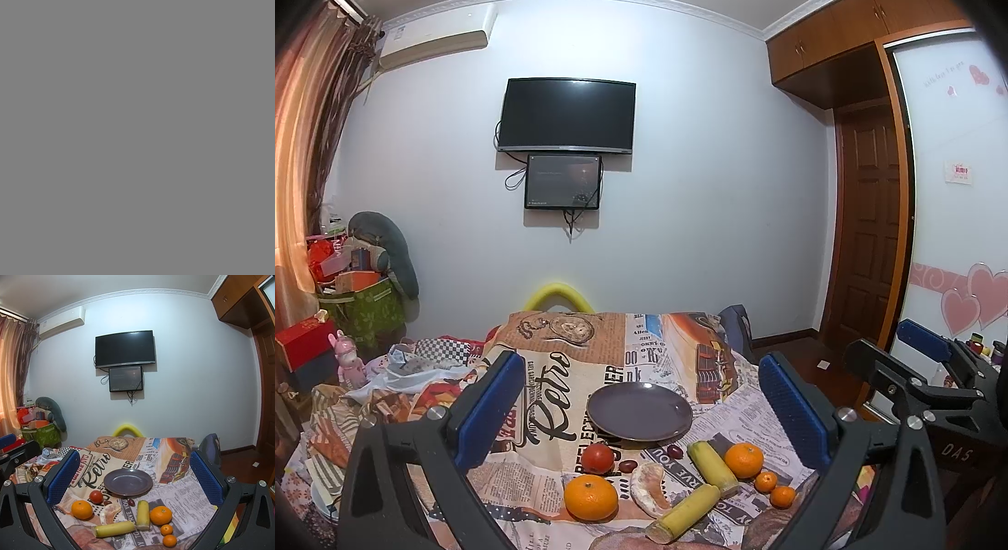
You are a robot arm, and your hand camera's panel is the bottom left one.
How far away from the viewer does the empty purple plate at (128, 481) sit, in m? Leave out the unit.
0.48

I'm trying to figure out if the peeled citrus segment at (109, 513) or the newspaper-print cloth at (180, 488) is closer to the camera. Which?
peeled citrus segment

Give me the range from the camera to the tomato at (96, 496). Give it in m. Leave out the unit.
0.35

Are the camera and the surface at (156, 432) separated by more than 0.8 m? True or false?
True

Estimate the true distance between the empty purple plate at (128, 481) and the newspaper-print cloth at (180, 488). Give it in m. Leave out the unit.
0.21

